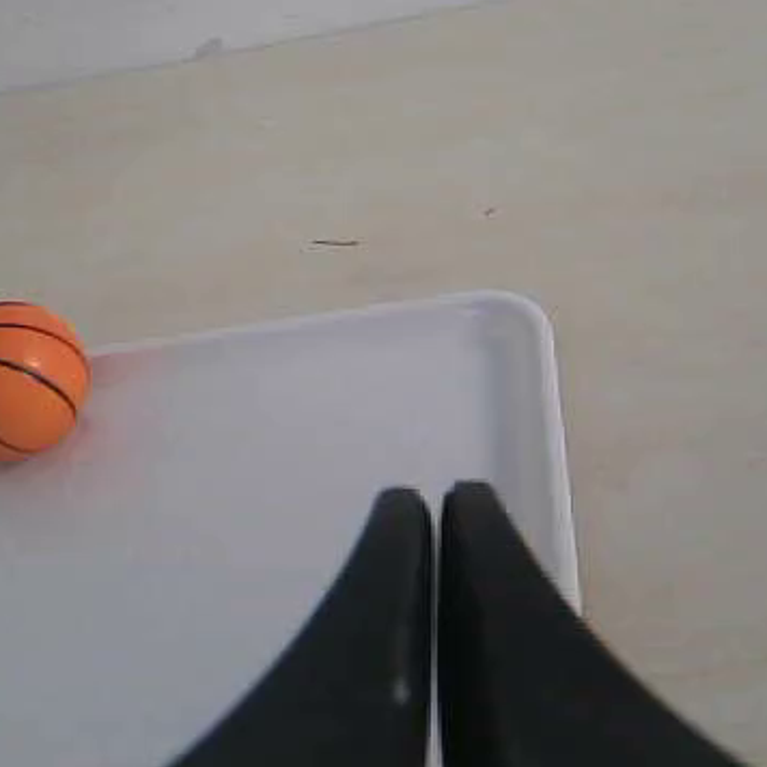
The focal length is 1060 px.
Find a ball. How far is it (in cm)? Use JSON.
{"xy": [3, 380], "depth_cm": 37.2}
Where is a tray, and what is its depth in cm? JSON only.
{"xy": [179, 628], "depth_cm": 33.2}
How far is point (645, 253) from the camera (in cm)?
42.9
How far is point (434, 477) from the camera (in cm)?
35.7
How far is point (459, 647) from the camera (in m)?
0.093
